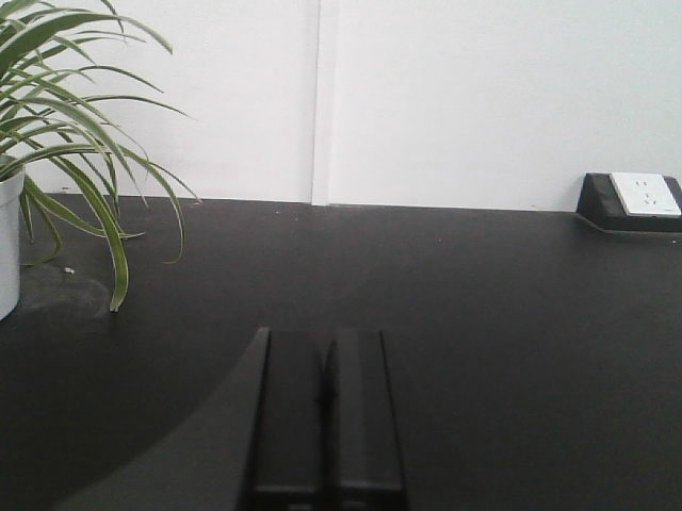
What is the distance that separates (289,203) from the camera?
85.0 cm

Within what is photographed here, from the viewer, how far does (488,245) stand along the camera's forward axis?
0.723 meters

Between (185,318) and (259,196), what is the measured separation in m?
0.391

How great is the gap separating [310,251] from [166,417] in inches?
12.94

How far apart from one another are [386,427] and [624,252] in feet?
2.455

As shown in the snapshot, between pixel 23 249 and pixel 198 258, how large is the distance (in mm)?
201

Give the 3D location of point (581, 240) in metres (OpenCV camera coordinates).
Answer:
(0.362, 0.010, 0.761)

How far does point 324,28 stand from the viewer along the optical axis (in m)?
0.769

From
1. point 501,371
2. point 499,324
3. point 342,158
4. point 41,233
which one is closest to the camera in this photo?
point 501,371

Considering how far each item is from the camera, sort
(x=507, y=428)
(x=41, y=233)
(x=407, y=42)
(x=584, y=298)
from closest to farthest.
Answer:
(x=507, y=428), (x=584, y=298), (x=41, y=233), (x=407, y=42)

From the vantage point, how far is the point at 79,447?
0.333 meters

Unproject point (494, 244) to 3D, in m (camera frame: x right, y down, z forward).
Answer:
(0.229, 0.016, 0.728)

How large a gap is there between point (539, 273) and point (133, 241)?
0.503 m

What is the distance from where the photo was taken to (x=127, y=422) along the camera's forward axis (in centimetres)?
35.7

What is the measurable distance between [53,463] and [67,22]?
29.1 centimetres

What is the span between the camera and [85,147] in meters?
0.488

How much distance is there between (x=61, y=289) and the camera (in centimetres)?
53.2

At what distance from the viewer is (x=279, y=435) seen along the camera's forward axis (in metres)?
0.084

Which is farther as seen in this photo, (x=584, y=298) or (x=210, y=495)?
(x=584, y=298)

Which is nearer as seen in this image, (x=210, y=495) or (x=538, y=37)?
(x=210, y=495)

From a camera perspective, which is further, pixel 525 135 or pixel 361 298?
pixel 525 135

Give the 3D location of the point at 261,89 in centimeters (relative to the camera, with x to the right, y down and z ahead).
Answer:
(-10.2, -21.7, 79.6)

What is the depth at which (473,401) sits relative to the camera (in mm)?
398
